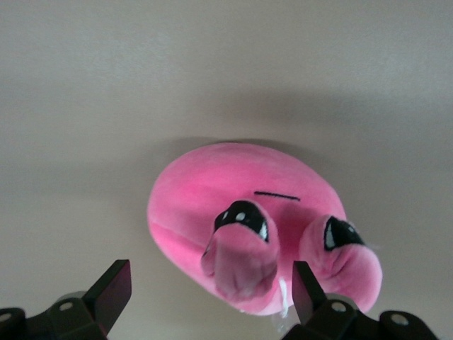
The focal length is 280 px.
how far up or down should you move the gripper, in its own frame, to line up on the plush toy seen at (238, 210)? 1.4 in up
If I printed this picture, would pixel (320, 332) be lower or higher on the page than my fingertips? lower
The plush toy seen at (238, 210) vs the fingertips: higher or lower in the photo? higher
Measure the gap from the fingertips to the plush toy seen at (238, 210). 1.8 in
